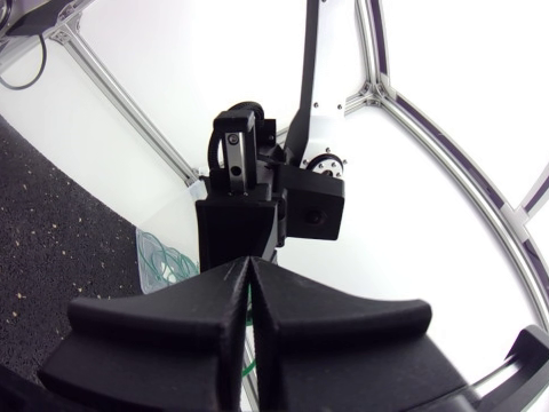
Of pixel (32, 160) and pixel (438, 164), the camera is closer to pixel (32, 160).
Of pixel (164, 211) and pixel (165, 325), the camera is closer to pixel (165, 325).
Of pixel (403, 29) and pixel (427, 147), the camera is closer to pixel (403, 29).
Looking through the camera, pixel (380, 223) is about 672 millimetres away.
